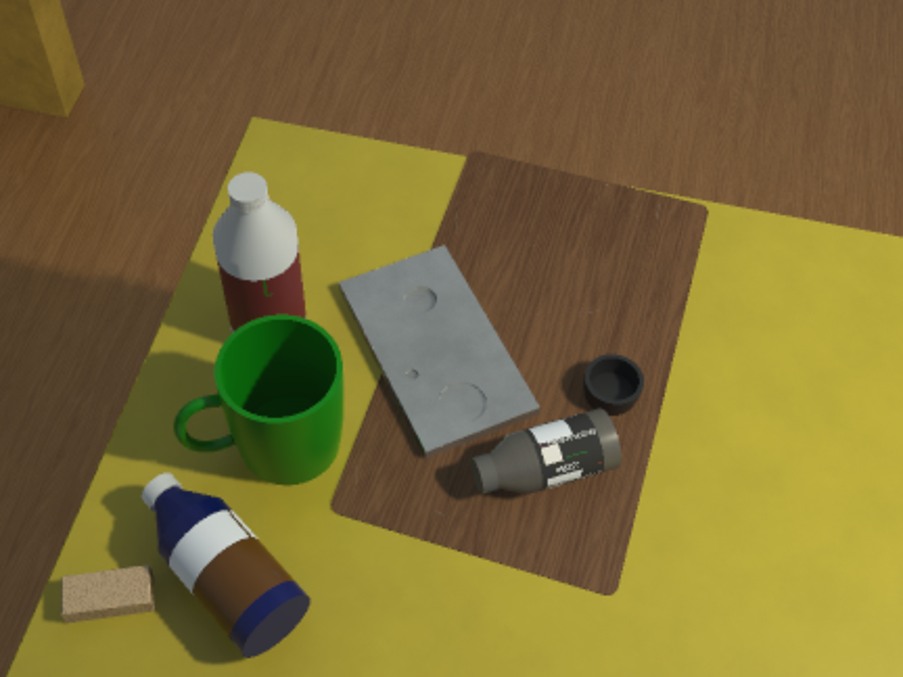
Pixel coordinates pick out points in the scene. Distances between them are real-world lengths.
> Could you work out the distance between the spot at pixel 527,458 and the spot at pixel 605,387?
Approximately 0.129 meters
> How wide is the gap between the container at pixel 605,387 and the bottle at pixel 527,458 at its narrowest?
Approximately 0.014 meters
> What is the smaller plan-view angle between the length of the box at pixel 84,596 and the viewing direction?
Approximately 77 degrees
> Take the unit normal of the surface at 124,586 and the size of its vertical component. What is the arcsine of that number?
Approximately 90 degrees
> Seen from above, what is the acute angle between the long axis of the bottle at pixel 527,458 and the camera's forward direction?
Approximately 68 degrees
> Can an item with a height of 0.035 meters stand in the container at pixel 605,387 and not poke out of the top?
No
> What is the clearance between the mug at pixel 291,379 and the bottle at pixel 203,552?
Approximately 0.024 meters
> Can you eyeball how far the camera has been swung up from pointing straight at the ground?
Approximately 34 degrees
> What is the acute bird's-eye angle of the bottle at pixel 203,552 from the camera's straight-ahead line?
Approximately 46 degrees
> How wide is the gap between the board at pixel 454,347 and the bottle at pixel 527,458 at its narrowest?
Approximately 0.023 meters
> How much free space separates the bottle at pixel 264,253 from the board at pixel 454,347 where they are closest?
Approximately 0.037 meters
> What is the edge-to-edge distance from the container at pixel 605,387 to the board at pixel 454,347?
Approximately 0.041 meters
